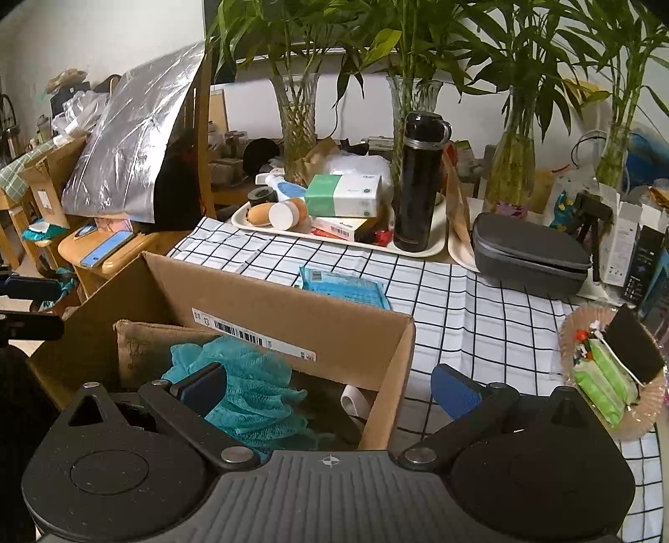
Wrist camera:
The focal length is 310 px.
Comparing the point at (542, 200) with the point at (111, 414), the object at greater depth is the point at (542, 200).
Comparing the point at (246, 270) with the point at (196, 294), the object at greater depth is the point at (246, 270).
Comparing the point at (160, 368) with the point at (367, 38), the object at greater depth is the point at (367, 38).
